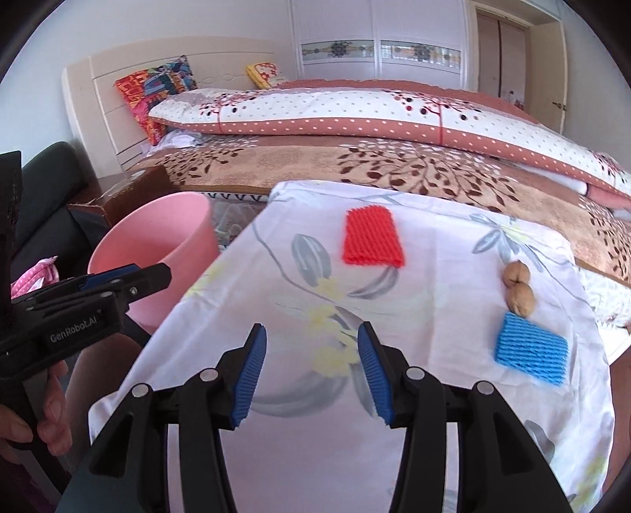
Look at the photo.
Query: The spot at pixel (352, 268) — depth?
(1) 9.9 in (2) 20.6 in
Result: 1
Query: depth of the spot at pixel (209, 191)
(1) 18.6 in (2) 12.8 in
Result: 1
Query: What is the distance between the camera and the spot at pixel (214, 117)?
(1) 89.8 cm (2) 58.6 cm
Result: 2
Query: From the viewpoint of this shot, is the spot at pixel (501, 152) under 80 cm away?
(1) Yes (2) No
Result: 1
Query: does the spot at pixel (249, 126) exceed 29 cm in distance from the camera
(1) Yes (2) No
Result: 1
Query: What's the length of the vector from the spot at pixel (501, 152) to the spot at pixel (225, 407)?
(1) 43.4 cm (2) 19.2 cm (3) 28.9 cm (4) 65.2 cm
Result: 4
